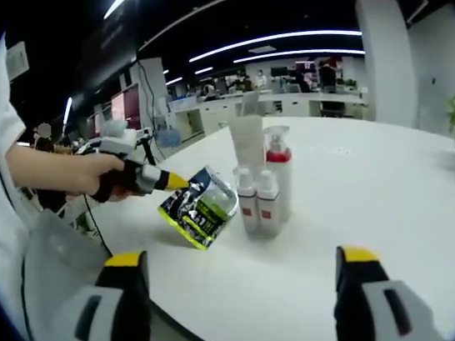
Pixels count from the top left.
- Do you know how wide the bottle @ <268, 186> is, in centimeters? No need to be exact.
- 3cm.
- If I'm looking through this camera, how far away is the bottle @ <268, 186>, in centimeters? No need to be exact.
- 24cm.
